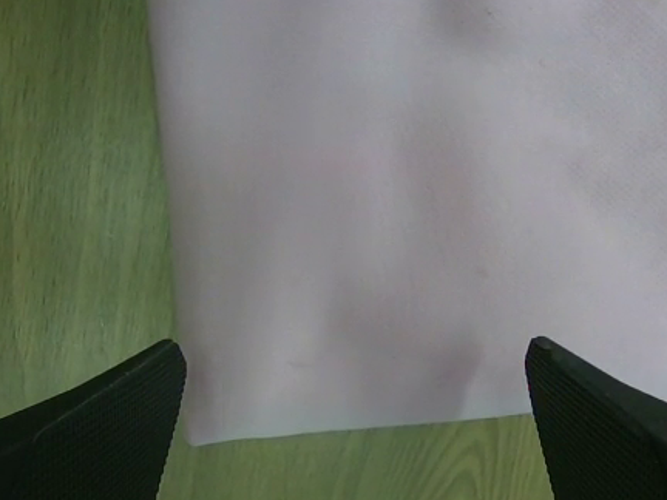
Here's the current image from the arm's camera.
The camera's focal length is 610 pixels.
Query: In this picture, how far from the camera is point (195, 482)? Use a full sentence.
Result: From the viewpoint of this photo, point (195, 482) is 0.201 m away.
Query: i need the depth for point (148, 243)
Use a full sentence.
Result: From the look of it, point (148, 243) is 0.186 m from the camera.
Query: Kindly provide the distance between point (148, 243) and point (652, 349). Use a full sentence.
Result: Point (652, 349) lies at a distance from point (148, 243) of about 0.160 m.
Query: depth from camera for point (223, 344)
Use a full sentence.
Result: In this image, the depth of point (223, 344) is roughly 0.192 m.
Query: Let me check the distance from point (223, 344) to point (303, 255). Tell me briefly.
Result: Point (223, 344) and point (303, 255) sit about 0.038 m from each other.
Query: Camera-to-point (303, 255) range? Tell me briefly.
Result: Point (303, 255) lies at roughly 0.189 m from the camera.
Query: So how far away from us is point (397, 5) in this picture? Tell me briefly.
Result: Point (397, 5) sits 0.173 m from the camera.
